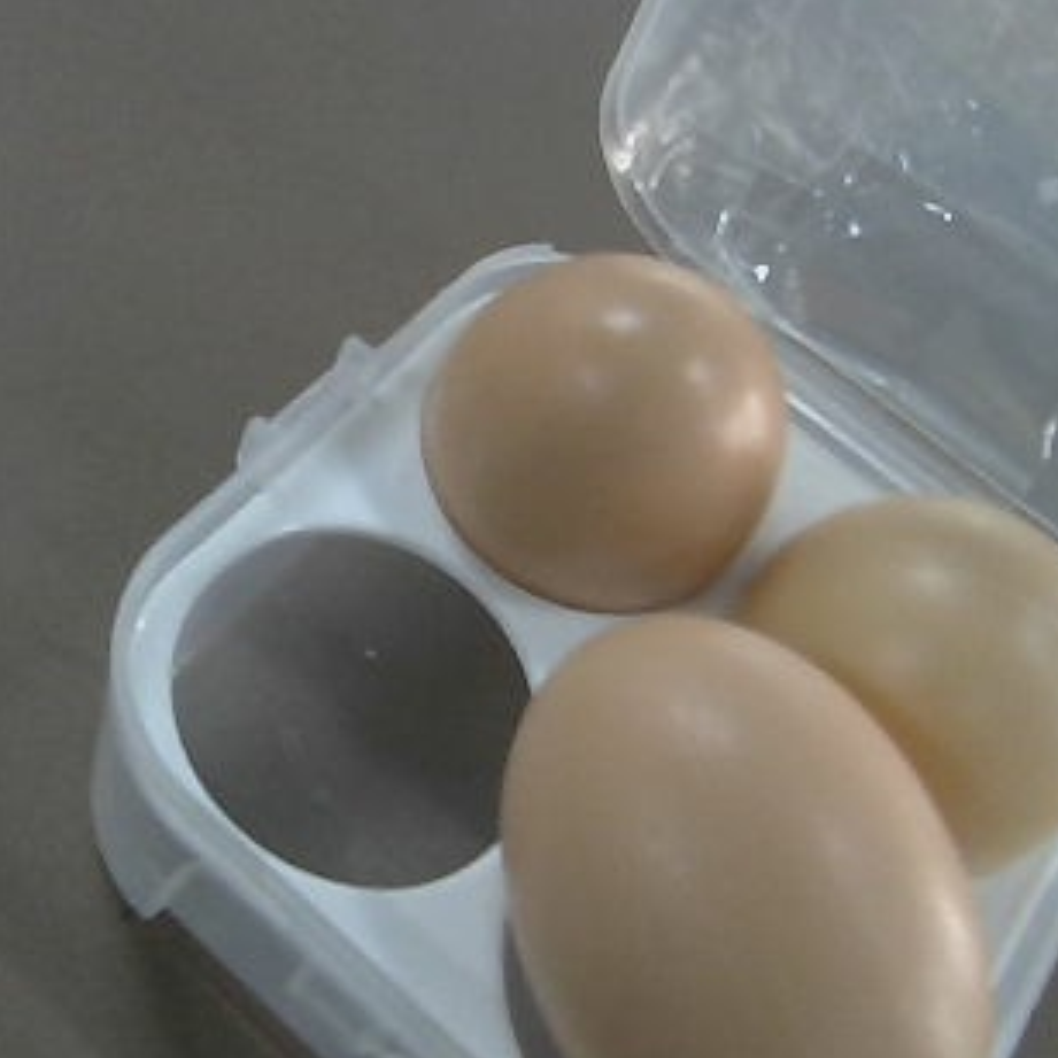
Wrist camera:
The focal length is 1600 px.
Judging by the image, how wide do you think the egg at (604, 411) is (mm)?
Approximately 42mm.
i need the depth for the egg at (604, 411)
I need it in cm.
It's 17.6cm away.
